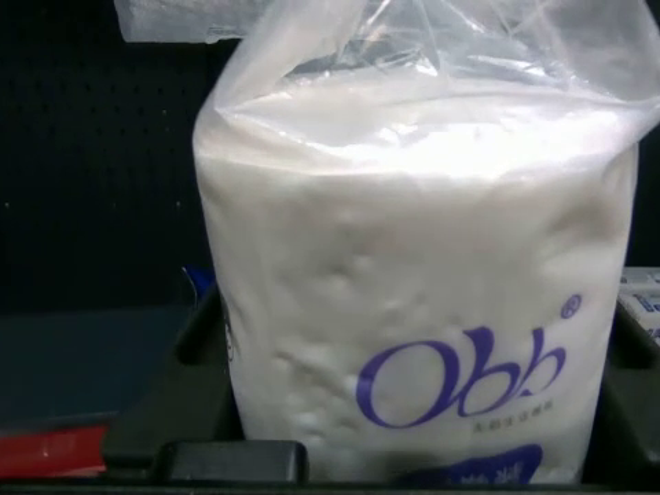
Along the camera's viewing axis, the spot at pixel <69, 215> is 571mm out.
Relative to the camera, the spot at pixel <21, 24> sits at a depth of 480mm.
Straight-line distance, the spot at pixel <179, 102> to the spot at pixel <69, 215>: 195mm.
